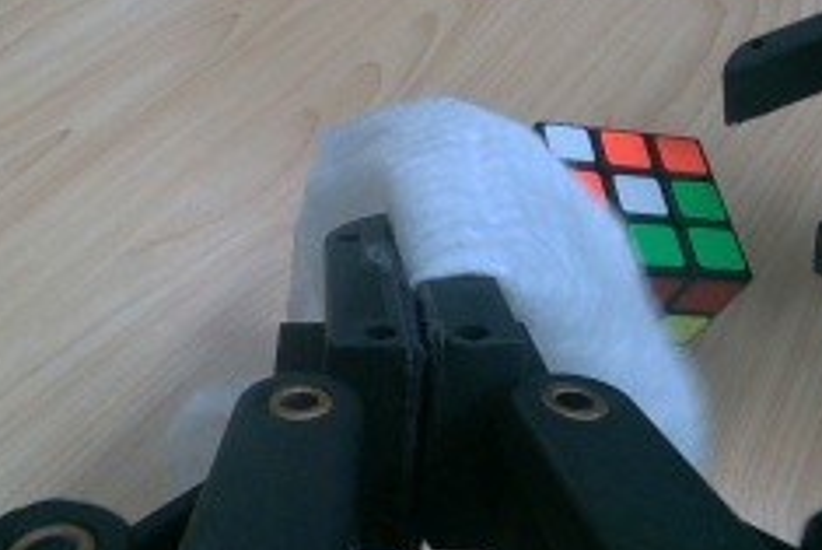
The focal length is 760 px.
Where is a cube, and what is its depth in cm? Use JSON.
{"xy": [645, 169], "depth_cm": 23.2}
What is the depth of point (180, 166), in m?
0.282
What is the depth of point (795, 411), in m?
0.255
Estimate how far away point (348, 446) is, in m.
0.065
